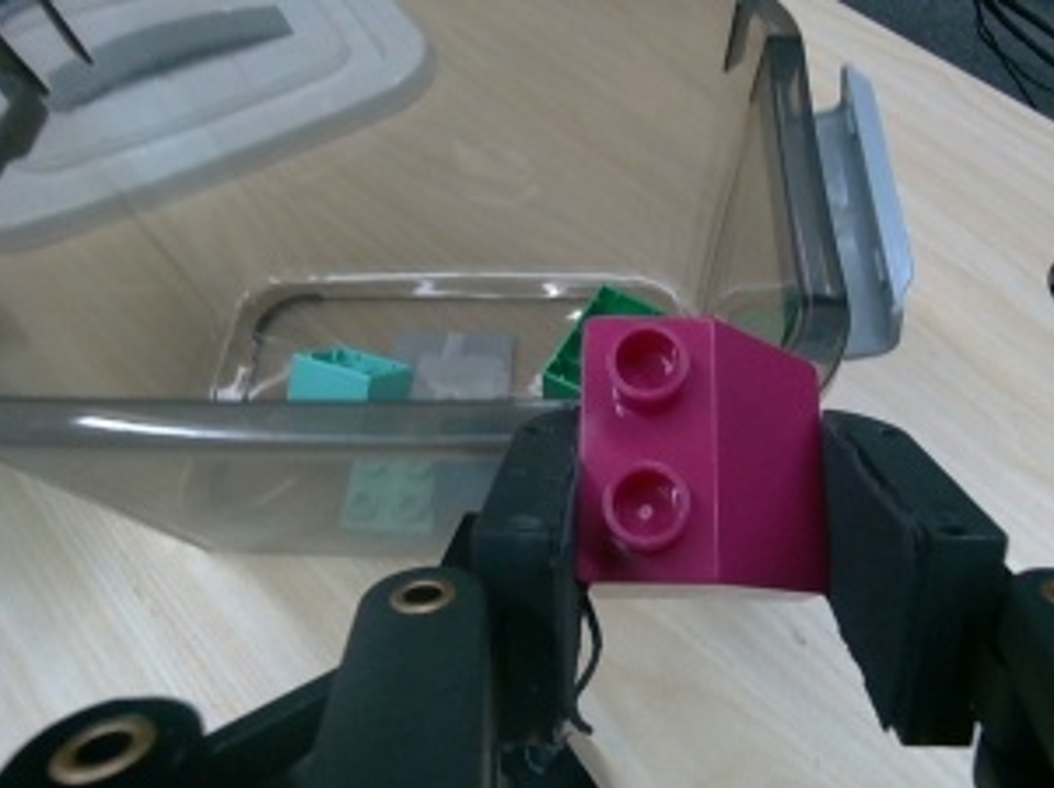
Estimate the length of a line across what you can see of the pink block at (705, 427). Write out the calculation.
Physical span ≈ 3.1 cm
Edge pixels: (700, 582), (709, 320)
Span in pixels = sqrt((709 - 700)^2 + (582 - 320)^2) = 262 px
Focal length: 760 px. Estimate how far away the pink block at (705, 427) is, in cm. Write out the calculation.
Depth = focal length * physical span / span in pixels = 760 * 3.1 / 262 = 9.0 cm
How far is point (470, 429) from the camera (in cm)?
15.3
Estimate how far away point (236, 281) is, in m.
0.32
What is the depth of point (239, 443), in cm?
15.2
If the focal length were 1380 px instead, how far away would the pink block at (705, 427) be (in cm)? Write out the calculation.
Depth = focal length * physical span / span in pixels = 1380 * 3.1 / 262 = 16.3 cm
